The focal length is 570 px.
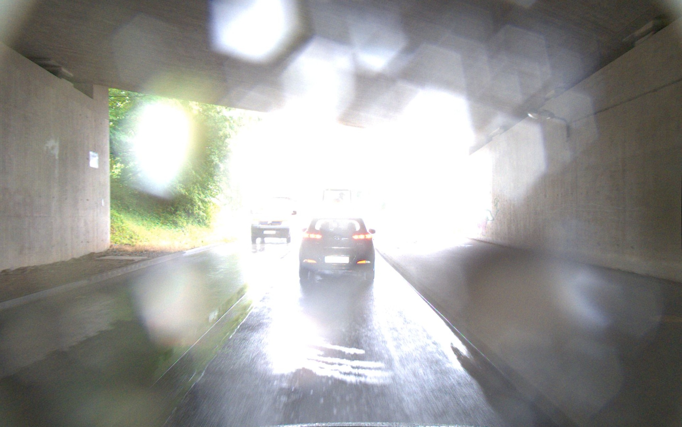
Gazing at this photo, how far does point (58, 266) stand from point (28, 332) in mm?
7595

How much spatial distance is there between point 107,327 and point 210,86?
1149 cm

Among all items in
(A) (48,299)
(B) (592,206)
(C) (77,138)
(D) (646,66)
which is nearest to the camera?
(A) (48,299)

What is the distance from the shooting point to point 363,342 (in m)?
12.0

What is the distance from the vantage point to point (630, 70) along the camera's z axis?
1276 centimetres

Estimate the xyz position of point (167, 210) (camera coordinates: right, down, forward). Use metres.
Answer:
(-9.08, 0.01, 29.01)

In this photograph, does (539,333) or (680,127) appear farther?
(680,127)

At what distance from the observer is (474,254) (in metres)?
18.1

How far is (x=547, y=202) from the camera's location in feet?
58.1

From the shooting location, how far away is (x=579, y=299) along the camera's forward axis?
9008mm

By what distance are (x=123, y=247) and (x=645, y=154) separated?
15.5 m

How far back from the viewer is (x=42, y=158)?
1452cm

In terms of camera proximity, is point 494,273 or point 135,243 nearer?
point 494,273

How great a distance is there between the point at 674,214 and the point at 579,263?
11.3 ft

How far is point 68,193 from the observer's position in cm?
1594

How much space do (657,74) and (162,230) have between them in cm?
2033

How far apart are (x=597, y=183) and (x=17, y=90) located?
14.2 meters

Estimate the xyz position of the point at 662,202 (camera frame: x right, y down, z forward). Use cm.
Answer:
(638, -14, 1160)

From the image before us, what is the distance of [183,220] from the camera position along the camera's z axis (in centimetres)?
2824

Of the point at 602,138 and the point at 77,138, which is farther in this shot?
the point at 77,138

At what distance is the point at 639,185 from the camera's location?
40.7 feet

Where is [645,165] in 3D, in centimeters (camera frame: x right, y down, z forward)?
(636, -89, 1219)

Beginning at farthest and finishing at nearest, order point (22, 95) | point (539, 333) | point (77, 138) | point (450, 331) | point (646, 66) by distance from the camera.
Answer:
point (77, 138) → point (22, 95) → point (646, 66) → point (450, 331) → point (539, 333)
